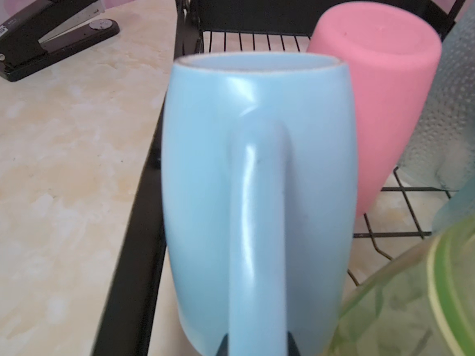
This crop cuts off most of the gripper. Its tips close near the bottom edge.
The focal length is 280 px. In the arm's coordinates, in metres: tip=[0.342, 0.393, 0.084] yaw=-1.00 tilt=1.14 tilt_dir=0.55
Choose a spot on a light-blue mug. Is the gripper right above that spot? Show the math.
Light-blue mug: pixel (261, 155)
Spot straight below the gripper: (251, 350)
Offset right in the picture: about 0.000 m
Offset up in the picture: about 0.027 m
Picture right, in the arm's axes = (cos(yaw), sin(yaw)) = (cos(-1.00), sin(-1.00)) = (0.540, -0.841)
Picture up, in the arm's axes = (-sin(yaw), cos(yaw)) = (0.841, 0.540)
Move = offset right * picture right + offset up * picture up = 0.000 * (0.540, -0.841) + 0.027 * (0.841, 0.540) = (0.023, 0.015) m
New position = tip + move = (0.342, 0.393) + (0.023, 0.015) = (0.365, 0.408) m
Length of the move = sqrt(0.023^2 + 0.015^2) = 0.027 m
Lined up (within 0.02 m)? 0.027 >= 0.02, so no
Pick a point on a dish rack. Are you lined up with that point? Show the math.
Dish rack: pixel (231, 17)
Spot straight below the gripper: (251, 350)
Offset right in the picture: about -0.023 m
Offset up in the picture: about 0.346 m
Picture right, in the arm's axes = (cos(yaw), sin(yaw)) = (cos(-1.00), sin(-1.00)) = (0.540, -0.841)
Picture up, in the arm's axes = (-sin(yaw), cos(yaw)) = (0.841, 0.540)
Move = offset right * picture right + offset up * picture up = -0.023 * (0.540, -0.841) + 0.346 * (0.841, 0.540) = (0.279, 0.206) m
New position = tip + move = (0.342, 0.393) + (0.279, 0.206) = (0.621, 0.599) m
Length of the move = sqrt(0.279^2 + 0.206^2) = 0.347 m
Lined up (within 0.02 m)? 0.347 >= 0.02, so no
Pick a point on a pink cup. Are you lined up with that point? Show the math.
Pink cup: pixel (389, 46)
Spot straight below the gripper: (251, 350)
Offset right in the picture: about 0.059 m
Offset up in the picture: about 0.103 m
Picture right, in the arm's axes = (cos(yaw), sin(yaw)) = (cos(-1.00), sin(-1.00)) = (0.540, -0.841)
Picture up, in the arm's axes = (-sin(yaw), cos(yaw)) = (0.841, 0.540)
Move = offset right * picture right + offset up * picture up = 0.059 * (0.540, -0.841) + 0.103 * (0.841, 0.540) = (0.118, 0.006) m
New position = tip + move = (0.342, 0.393) + (0.118, 0.006) = (0.460, 0.399) m
Length of the move = sqrt(0.118^2 + 0.006^2) = 0.118 m
Lined up (within 0.02 m)? 0.118 >= 0.02, so no
